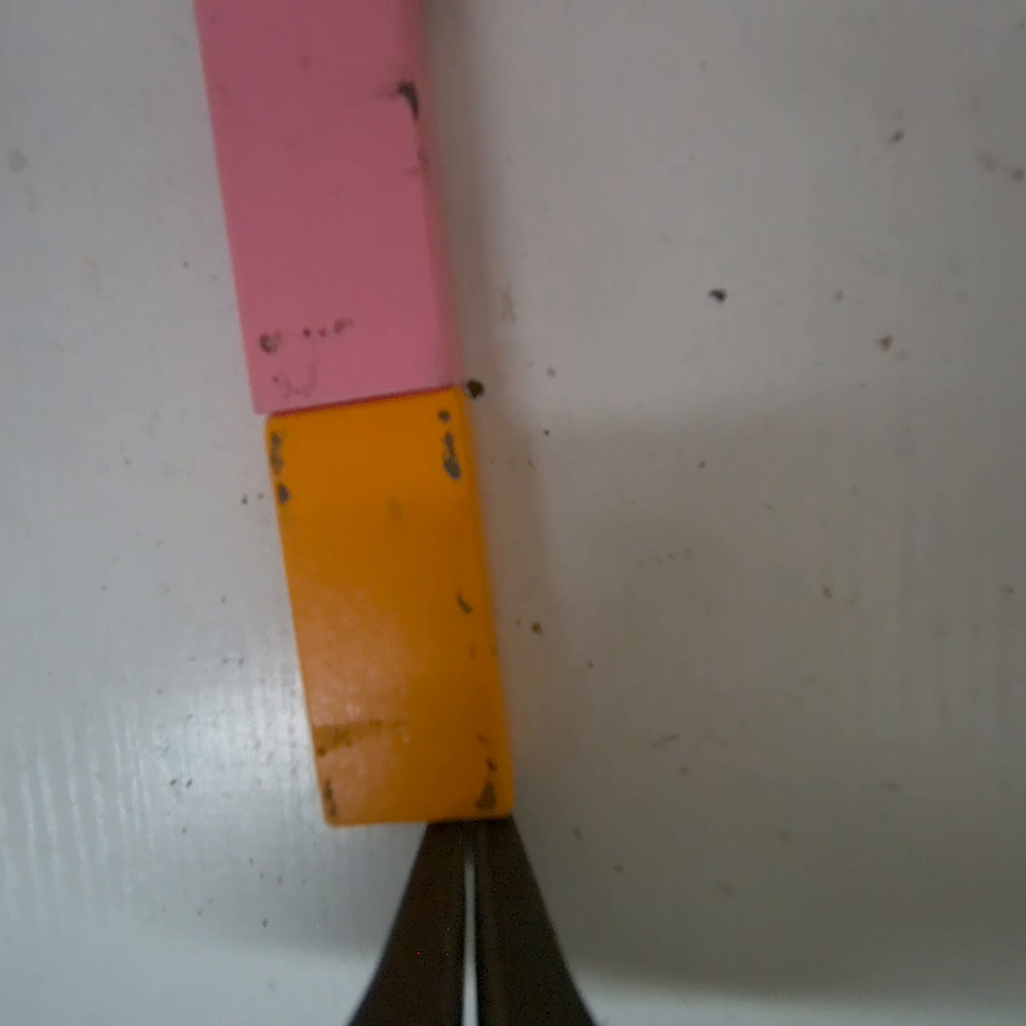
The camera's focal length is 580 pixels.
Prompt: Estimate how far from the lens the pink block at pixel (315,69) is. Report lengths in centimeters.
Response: 7.4 centimeters.

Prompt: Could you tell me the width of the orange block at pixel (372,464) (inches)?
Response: 1.1 inches.

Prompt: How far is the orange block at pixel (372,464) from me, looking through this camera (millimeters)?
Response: 79 millimeters.

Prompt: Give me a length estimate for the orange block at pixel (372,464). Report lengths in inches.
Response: 2.3 inches.

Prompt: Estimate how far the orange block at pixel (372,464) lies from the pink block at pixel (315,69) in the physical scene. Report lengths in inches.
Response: 1.9 inches.

